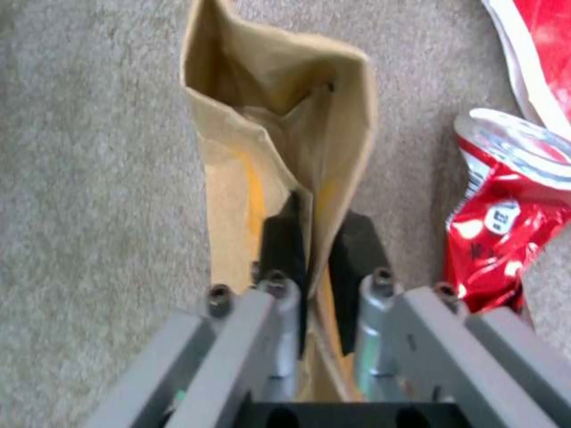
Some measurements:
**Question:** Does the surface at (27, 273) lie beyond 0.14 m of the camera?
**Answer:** yep

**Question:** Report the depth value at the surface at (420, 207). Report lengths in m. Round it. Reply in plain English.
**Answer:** 0.16 m from the camera.

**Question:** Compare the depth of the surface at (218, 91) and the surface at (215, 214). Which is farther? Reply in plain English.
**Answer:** The surface at (215, 214) is the farther one.

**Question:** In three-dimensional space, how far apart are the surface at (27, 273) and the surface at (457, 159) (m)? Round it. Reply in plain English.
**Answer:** 0.26 m or so.

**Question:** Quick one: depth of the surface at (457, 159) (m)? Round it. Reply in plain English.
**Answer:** Approximately 0.16 m.

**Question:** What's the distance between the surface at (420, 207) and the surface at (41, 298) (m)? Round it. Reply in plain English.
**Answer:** Roughly 0.23 m in a straight line.

